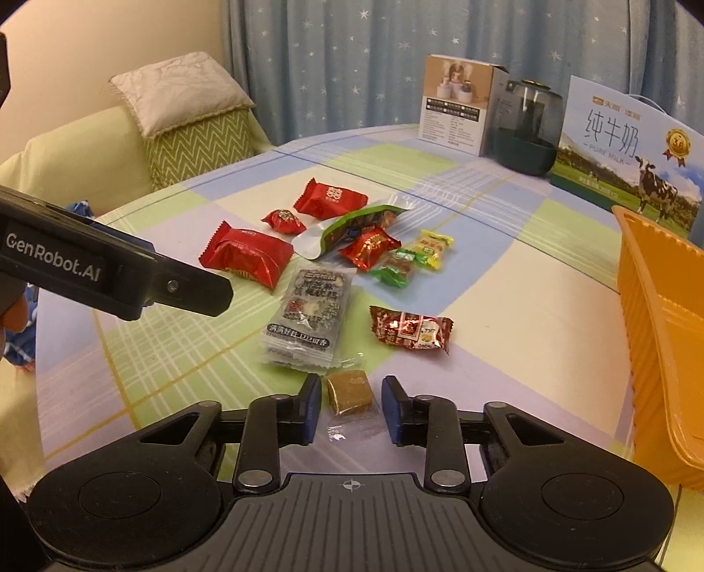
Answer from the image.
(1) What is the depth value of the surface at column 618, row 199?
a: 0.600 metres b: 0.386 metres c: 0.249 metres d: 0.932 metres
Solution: b
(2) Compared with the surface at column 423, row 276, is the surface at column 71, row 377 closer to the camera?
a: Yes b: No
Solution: a
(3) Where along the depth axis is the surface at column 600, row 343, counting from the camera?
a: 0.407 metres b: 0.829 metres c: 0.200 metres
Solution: c
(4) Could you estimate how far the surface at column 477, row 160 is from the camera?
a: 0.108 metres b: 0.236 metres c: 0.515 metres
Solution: c
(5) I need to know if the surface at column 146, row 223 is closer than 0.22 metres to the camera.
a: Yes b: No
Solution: b
